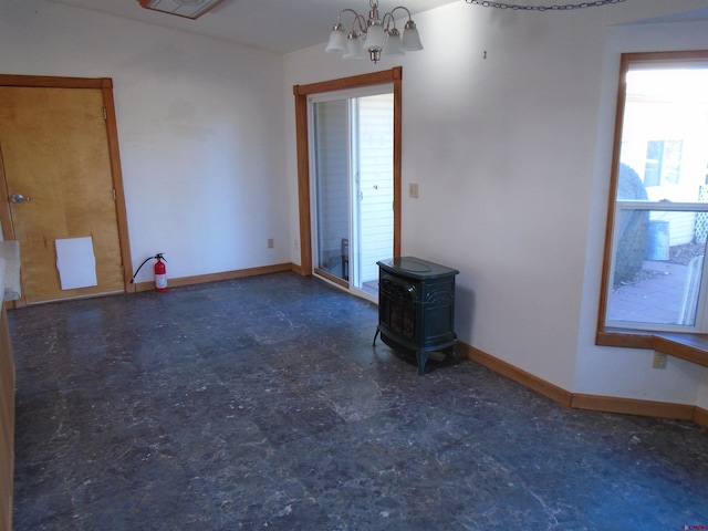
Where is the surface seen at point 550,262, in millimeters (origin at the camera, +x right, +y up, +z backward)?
(1114, 16, -2861)

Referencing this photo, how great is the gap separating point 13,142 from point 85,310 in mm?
1593

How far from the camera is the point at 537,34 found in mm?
2746

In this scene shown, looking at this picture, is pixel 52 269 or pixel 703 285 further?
pixel 52 269

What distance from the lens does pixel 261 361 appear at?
3.49 meters

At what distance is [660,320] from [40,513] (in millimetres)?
3114

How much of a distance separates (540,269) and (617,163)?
27.5 inches

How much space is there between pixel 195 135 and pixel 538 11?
357 centimetres

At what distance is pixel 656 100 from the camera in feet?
8.40

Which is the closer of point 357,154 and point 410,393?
point 410,393

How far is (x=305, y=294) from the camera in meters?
5.01

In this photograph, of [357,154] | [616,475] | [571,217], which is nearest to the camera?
[616,475]

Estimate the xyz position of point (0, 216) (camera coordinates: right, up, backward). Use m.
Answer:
(-3.12, 0.43, -4.45)

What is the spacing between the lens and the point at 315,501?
2119 mm

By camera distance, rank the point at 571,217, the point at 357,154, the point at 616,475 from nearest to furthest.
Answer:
the point at 616,475, the point at 571,217, the point at 357,154

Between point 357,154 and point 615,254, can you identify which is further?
point 357,154

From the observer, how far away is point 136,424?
107 inches

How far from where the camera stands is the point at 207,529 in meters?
1.98

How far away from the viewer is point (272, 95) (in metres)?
5.52

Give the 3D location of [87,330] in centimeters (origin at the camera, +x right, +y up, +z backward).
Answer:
(-217, -53, -411)

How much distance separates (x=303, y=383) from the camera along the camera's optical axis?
10.4ft

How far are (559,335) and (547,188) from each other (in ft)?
2.74

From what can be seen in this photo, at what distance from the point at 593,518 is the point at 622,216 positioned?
152 cm
